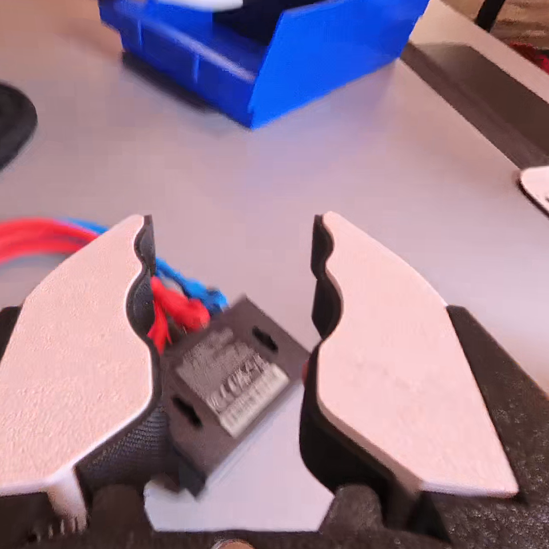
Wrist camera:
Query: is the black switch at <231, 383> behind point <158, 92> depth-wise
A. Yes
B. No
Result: B
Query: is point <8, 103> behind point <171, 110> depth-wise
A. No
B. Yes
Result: A
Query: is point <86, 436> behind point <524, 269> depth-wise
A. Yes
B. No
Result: B
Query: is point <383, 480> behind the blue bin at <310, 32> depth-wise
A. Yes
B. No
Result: B
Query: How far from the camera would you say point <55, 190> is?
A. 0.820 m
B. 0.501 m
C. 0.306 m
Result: C
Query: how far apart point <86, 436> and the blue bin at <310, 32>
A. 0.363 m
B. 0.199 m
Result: A
